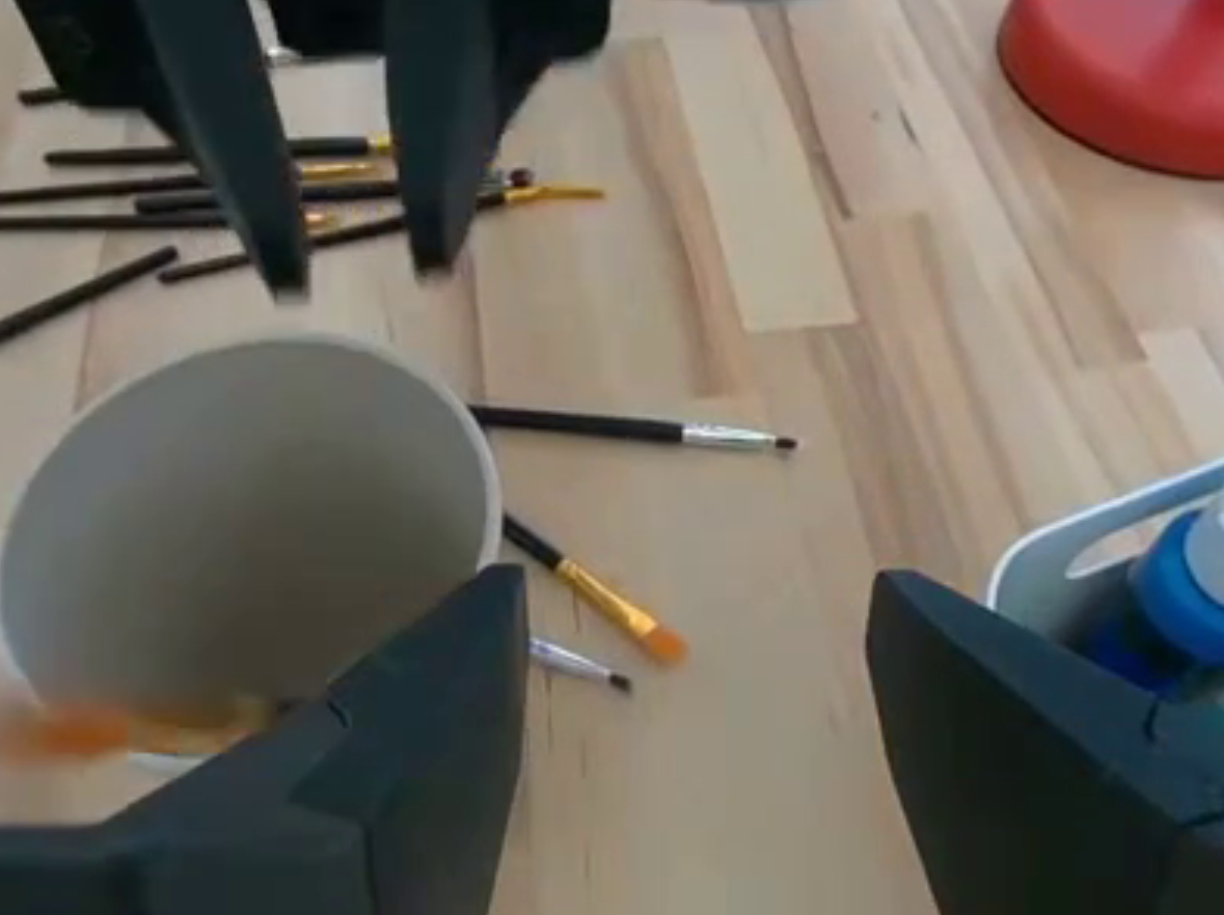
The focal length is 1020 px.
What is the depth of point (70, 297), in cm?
35.8
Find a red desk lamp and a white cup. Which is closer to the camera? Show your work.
Red desk lamp: at (1188, 42), depth ~ 40.3 cm
White cup: at (256, 524), depth ~ 21.8 cm
Comparison: 21.8 < 40.3
Closer: white cup
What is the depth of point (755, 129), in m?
0.415
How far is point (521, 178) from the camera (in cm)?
39.2
